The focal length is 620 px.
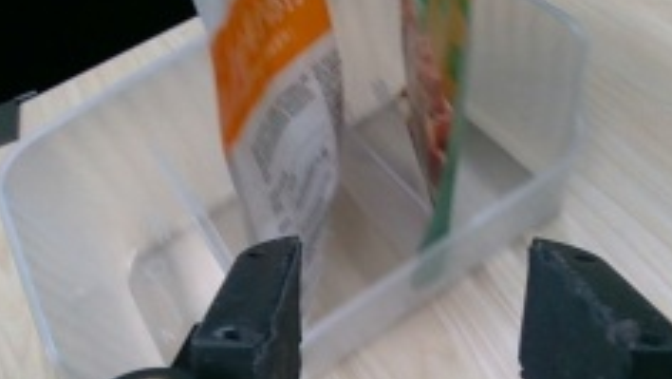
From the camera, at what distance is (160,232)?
0.350m

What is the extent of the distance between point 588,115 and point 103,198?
0.263 metres

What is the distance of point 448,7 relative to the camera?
21.2 cm

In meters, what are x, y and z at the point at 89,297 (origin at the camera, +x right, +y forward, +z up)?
(-0.113, 0.282, -0.050)

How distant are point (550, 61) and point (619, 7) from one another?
0.150 m

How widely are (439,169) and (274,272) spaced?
0.161 m

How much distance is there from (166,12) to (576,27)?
31.02 inches

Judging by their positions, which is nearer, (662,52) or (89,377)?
(89,377)

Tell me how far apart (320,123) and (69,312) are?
0.413 ft

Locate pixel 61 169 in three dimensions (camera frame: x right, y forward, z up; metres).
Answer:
(-0.131, 0.299, 0.009)

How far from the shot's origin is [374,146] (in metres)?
0.362

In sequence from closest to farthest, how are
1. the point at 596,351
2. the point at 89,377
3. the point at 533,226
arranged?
the point at 596,351 < the point at 89,377 < the point at 533,226

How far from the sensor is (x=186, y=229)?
1.157ft

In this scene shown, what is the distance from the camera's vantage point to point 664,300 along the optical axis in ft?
0.869

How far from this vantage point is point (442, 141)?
23.4 cm

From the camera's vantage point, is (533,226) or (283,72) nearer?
(283,72)

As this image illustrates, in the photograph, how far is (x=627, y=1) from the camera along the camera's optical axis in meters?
0.393

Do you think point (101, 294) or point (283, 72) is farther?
point (101, 294)

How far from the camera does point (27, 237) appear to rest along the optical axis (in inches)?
10.13

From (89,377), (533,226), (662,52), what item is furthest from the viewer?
(662,52)

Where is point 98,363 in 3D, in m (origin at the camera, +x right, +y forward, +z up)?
(-0.092, 0.236, -0.067)

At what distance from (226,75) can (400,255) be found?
0.159m

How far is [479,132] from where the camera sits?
1.155 ft
